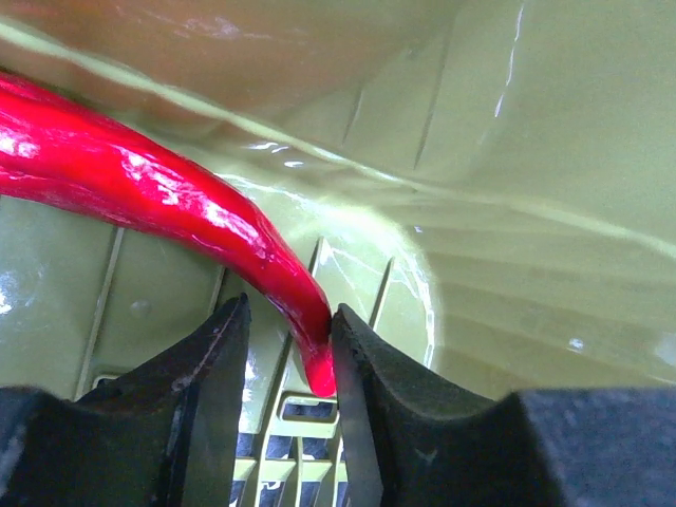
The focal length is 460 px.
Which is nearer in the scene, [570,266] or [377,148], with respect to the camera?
[570,266]

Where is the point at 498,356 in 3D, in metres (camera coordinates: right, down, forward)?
(0.057, 0.037, 0.168)

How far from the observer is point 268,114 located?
150mm

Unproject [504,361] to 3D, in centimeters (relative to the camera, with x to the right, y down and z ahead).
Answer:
(5.8, 3.8, 16.6)

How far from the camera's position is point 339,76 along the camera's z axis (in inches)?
6.02

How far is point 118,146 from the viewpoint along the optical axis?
91 millimetres

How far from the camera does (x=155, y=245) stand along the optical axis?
0.435ft

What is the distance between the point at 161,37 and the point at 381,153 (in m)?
0.08

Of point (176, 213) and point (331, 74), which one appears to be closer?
point (176, 213)

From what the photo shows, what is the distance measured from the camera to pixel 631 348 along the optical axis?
12.9 cm

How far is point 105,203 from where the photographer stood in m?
0.09

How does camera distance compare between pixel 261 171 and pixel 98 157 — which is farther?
pixel 261 171

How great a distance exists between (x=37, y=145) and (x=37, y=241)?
4.6 centimetres

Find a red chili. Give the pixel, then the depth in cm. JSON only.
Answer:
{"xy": [117, 181], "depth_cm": 9.1}

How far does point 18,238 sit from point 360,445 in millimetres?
103

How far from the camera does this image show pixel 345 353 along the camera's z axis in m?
0.12

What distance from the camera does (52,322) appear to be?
0.12 m

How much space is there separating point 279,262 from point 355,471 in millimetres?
53
